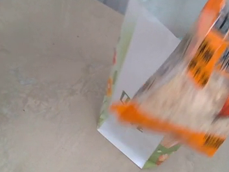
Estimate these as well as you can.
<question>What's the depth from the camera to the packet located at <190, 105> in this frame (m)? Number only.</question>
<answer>0.129</answer>
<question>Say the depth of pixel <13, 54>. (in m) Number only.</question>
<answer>0.540</answer>
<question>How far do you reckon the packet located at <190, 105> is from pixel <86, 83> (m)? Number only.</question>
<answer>0.423</answer>
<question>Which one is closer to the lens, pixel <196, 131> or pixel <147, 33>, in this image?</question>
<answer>pixel <196, 131></answer>
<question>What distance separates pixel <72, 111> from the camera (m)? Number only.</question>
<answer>0.482</answer>
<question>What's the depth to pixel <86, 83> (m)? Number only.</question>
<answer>0.540</answer>
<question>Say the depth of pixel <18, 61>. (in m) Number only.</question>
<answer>0.532</answer>
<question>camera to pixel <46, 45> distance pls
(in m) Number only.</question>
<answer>0.587</answer>
